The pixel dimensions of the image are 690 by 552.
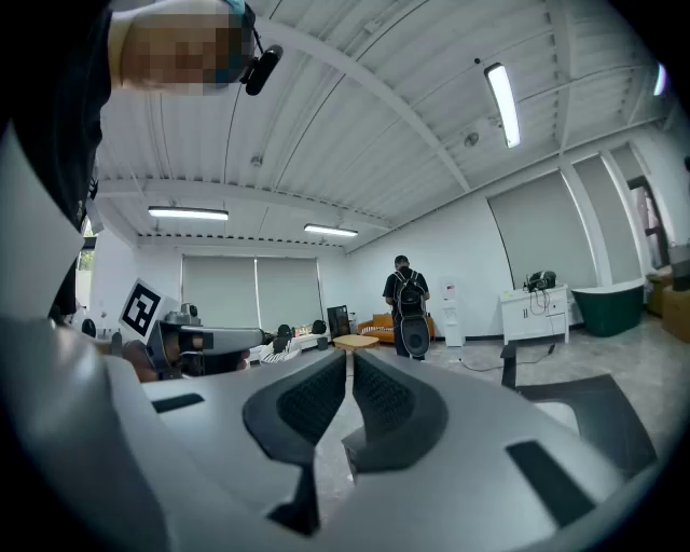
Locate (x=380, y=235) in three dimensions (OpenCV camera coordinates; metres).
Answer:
(0.755, -0.945, 4.126)

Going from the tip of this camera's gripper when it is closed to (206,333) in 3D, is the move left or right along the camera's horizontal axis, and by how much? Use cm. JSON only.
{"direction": "left", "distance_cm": 15.9}

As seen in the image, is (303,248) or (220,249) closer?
(220,249)

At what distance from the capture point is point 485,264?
2.390m

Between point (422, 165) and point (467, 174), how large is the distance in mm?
964

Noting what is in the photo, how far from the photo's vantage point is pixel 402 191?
2655mm

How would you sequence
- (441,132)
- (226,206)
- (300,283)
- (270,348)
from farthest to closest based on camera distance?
1. (300,283)
2. (270,348)
3. (226,206)
4. (441,132)

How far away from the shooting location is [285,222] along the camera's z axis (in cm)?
314.0

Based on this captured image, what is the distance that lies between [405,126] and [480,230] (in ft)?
7.178

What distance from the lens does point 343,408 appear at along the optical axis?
4.810 feet

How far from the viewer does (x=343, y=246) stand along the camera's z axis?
17.087 feet

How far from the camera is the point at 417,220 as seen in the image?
11.190 ft

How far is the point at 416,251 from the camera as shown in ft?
11.298

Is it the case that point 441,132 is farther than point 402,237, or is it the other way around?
point 402,237

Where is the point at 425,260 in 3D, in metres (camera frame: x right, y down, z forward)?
(1.583, -0.248, 3.290)

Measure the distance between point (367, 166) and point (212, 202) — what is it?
2.395 metres

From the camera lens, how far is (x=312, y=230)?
278.0 centimetres

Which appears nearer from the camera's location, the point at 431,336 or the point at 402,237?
the point at 431,336

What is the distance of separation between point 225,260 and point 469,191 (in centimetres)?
532.7

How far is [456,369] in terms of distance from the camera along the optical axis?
1741 mm

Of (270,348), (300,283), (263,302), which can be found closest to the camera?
(270,348)

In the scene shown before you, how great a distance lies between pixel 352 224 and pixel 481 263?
9.373 ft

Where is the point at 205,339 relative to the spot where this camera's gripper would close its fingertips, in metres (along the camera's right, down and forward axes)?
(-0.160, 0.024, 0.036)

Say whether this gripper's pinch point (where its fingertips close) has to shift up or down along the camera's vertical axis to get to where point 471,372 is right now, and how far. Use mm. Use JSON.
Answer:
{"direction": "down", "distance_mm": 1184}

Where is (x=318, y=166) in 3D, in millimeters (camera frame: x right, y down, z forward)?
(-417, -1364, 1874)

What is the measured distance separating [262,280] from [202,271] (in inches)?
57.75

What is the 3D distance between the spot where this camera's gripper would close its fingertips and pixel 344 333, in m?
4.225
